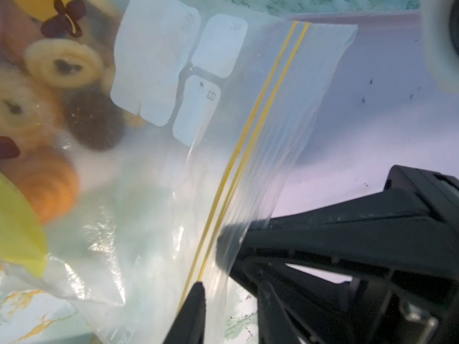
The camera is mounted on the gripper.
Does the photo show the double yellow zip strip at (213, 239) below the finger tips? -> no
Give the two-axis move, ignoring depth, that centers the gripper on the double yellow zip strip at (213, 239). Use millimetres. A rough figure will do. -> left: 6 mm, up: 10 mm
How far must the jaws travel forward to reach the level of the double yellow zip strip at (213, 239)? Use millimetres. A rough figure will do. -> roughly 18 mm
